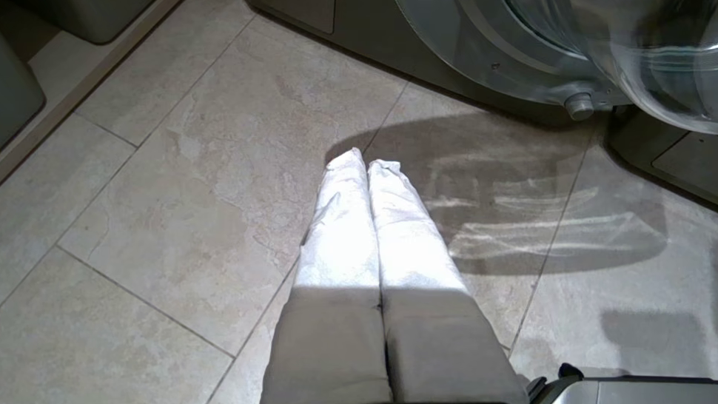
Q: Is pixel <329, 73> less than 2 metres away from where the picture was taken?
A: yes
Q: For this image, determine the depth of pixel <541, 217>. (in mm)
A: 802 millimetres
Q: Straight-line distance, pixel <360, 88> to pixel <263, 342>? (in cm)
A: 48 centimetres
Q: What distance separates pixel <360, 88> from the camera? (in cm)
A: 89 centimetres
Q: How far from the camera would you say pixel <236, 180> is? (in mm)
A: 784 millimetres
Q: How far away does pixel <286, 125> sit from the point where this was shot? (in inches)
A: 33 inches
